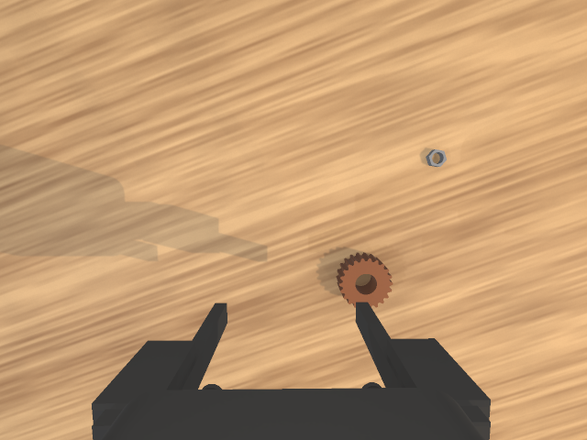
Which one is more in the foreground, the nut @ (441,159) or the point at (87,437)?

It's the nut @ (441,159).

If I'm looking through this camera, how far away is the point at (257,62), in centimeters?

Depth: 19.2 centimeters.

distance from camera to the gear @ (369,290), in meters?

0.199 meters.

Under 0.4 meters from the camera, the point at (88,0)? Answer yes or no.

Yes

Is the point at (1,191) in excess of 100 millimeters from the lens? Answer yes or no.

Yes

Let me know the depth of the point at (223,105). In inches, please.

7.7 inches or so.

